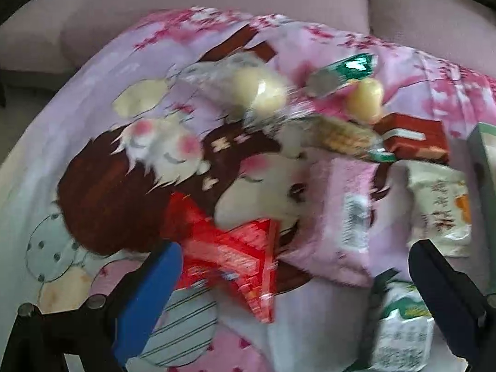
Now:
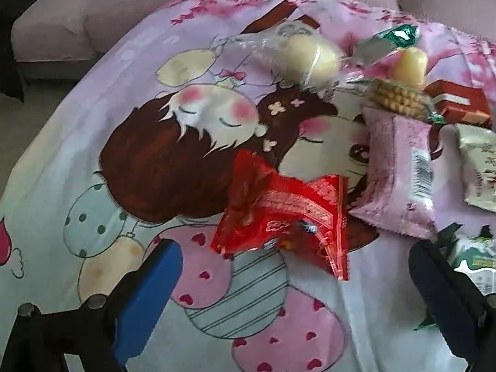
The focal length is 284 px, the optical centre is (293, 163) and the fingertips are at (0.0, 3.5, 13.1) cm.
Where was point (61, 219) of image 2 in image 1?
[24, 243]
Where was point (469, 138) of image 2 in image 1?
[419, 176]
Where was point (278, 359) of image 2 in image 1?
out of view
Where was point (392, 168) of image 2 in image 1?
[320, 216]
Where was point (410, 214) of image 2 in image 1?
[340, 261]
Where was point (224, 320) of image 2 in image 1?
[159, 349]
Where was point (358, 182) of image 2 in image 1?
[294, 224]
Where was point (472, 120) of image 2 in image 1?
[426, 156]
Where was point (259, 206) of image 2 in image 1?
[180, 253]
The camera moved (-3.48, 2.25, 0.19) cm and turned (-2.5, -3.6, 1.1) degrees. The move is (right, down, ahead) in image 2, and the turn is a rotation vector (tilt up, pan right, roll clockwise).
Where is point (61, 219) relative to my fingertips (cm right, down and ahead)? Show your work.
Same point in image 1: (24, 243)
Lens distortion: too large to triangulate
Estimated depth ≈ 17.1 cm
Right of the camera ≈ -19.1 cm
Down from the camera ≈ 4.6 cm
From the fingertips = (right, down, depth) - fingertips = (-19.1, 4.6, 17.1) - (0.0, 3.5, 13.1) = (-19.1, 1.1, 4.0) cm
Between the fingers? no
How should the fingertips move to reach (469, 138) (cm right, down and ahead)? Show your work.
Same point in image 1: (419, 176)
Lens distortion: too large to triangulate
Estimated depth ≈ 22.6 cm
Right of the camera ≈ 16.2 cm
Down from the camera ≈ -2.2 cm
From the fingertips = (right, down, depth) - fingertips = (16.2, -2.2, 22.6) - (0.0, 3.5, 13.1) = (16.2, -5.7, 9.5) cm
Between the fingers? no
